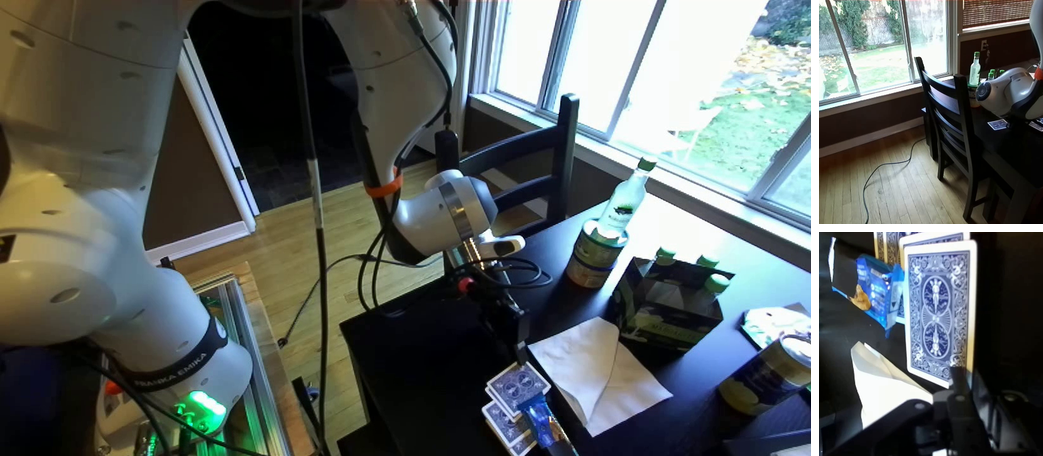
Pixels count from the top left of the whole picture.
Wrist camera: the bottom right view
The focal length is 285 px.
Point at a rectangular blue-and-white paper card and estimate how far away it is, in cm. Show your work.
Position in the image: (935, 316)
Edges: (939, 385), (940, 243)
Span in the image = sqrt((940 - 939)^2 + (385 - 243)^2) = 142 px
Actual span ≈ 9.4 cm
Distance from the camera = focal length * actual span / span in the image = 285 * 9.4 / 142 = 18.9 cm
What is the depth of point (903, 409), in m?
0.119
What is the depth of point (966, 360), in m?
0.176
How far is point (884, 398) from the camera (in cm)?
25.9
